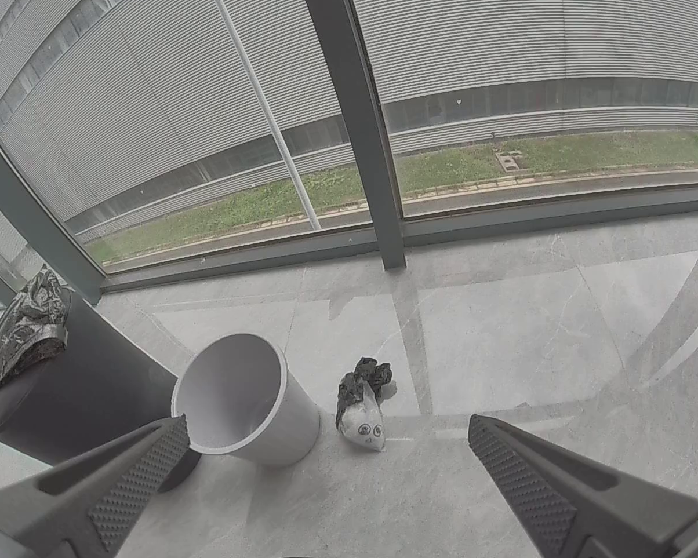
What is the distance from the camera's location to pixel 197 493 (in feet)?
1.80

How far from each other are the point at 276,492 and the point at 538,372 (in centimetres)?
60.6

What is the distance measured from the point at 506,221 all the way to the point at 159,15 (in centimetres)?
107.6

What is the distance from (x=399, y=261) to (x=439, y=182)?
0.26 metres

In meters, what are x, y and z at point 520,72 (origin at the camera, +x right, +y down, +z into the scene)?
(0.415, -0.478, 0.566)

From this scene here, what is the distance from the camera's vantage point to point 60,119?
2.024ft

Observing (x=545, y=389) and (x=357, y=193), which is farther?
(x=357, y=193)

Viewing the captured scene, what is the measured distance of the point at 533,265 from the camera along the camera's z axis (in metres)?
0.77

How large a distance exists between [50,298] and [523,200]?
1.19 meters

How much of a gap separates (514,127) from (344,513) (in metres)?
0.96

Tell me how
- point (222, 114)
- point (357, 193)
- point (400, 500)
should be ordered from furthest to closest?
point (357, 193) → point (222, 114) → point (400, 500)

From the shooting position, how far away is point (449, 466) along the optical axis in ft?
1.65

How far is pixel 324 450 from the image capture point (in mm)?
582

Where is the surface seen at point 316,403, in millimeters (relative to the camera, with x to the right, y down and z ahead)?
(-73, 290, 664)

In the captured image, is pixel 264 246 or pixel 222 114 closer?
pixel 222 114

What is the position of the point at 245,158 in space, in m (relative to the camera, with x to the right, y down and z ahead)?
(-0.290, -0.342, 0.776)

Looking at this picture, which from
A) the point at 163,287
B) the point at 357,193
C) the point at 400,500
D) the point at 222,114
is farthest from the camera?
the point at 163,287

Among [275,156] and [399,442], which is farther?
[275,156]

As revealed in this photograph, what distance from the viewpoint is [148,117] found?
0.66m

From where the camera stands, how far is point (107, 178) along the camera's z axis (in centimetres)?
80.2

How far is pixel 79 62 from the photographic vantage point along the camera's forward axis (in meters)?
0.50

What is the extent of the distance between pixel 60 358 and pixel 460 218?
1022 millimetres

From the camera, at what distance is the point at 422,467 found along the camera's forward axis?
51.3 centimetres
